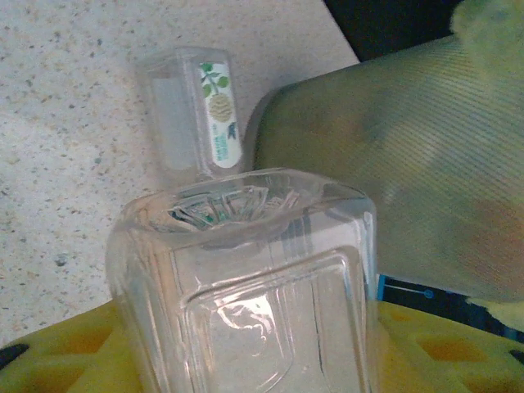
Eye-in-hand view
- max dimension of the white leaf-print label: 7.7 centimeters
- the white leaf-print label z-depth: 24.1 centimeters
